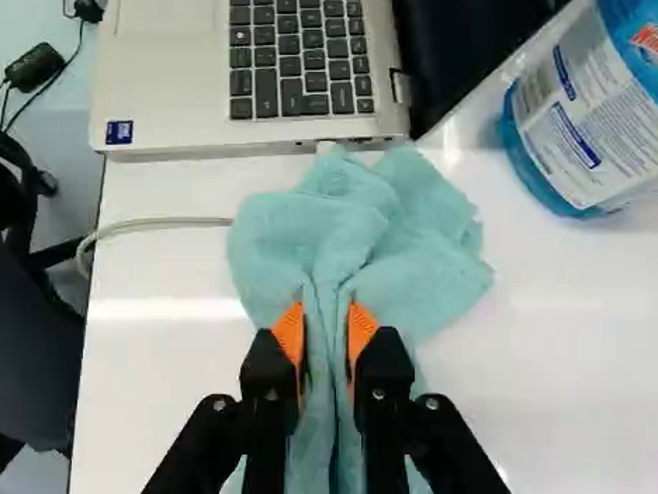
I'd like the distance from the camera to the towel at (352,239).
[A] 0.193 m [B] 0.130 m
[A]
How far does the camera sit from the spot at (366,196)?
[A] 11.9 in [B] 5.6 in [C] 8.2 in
[C]
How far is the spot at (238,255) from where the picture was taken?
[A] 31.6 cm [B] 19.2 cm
[B]
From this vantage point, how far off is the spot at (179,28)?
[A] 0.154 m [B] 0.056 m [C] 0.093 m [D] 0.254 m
[D]
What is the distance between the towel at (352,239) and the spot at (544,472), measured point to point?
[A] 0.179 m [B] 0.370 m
[A]
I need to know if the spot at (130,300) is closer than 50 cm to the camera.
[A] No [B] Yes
[B]
